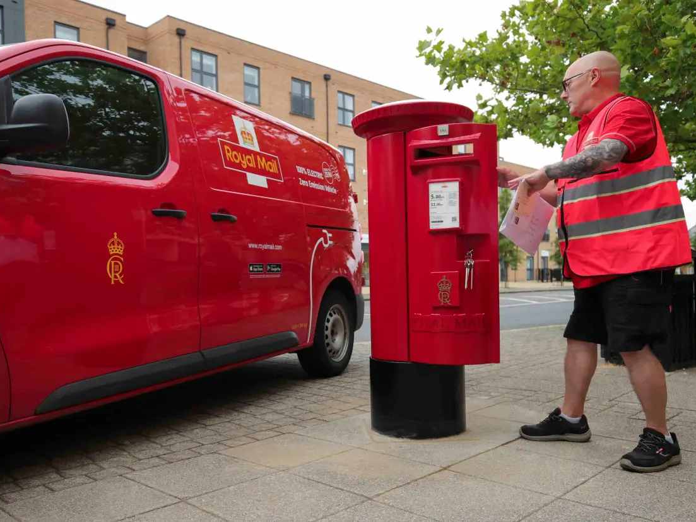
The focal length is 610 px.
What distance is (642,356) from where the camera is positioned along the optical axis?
2.97m

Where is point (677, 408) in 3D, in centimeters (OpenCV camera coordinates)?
(224, 100, 410)

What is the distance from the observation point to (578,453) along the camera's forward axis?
125 inches

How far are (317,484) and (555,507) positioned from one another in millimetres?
1026

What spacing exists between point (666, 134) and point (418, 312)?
5656 mm

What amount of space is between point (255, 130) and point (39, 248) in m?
2.27

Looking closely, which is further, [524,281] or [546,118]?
[524,281]

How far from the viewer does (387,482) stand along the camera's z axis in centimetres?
277

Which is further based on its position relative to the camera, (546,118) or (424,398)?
(546,118)

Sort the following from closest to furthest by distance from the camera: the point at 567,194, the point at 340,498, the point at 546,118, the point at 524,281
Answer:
the point at 340,498 → the point at 567,194 → the point at 546,118 → the point at 524,281

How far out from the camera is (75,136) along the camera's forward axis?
312 centimetres

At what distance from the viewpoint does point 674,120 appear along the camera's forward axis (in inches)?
265

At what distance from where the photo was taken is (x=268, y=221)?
4501mm

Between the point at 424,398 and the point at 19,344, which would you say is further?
the point at 424,398

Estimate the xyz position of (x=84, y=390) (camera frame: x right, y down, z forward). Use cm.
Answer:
(-130, 64, 301)

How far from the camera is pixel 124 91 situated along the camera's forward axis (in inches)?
139

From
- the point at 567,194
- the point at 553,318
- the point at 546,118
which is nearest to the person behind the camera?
the point at 567,194

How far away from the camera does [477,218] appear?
331cm

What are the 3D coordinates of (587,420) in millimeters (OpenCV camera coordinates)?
(1525, 1015, 3848)

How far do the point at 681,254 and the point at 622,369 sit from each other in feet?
10.0

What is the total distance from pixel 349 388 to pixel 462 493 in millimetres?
2566

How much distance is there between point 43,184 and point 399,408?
2193 mm

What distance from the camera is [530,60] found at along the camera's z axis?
29.3ft
